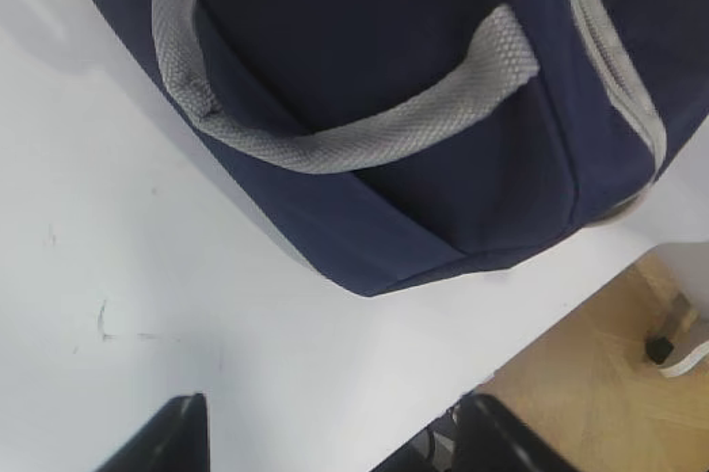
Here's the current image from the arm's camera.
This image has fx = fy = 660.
Before approaching the zipper at x=626, y=91, the arm must first move 8.4 cm to the right and 5.0 cm up.
Before approaching the bag at x=427, y=122, the arm must first move 2.8 cm to the right and 4.2 cm up.
Before approaching the grey strap at x=500, y=64, the arm must first move 4.3 cm to the right and 5.9 cm up.
Seen from the camera, the grey strap at x=500, y=64 lies at a depth of 17.1 cm.
